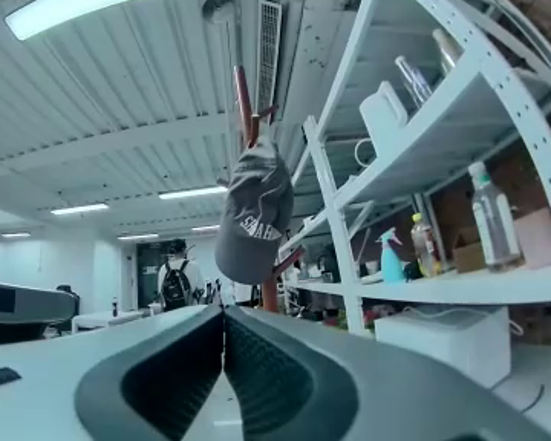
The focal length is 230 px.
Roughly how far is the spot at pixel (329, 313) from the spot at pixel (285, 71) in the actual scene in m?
2.3 m
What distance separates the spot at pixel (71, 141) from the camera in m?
2.0 m
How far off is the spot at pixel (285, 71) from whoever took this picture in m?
1.7 m
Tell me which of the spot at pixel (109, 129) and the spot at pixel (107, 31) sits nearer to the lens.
the spot at pixel (107, 31)
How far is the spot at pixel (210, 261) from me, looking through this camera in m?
5.0 m
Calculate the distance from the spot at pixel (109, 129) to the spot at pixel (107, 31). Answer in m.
1.3 m
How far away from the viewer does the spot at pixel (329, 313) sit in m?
2.3 m
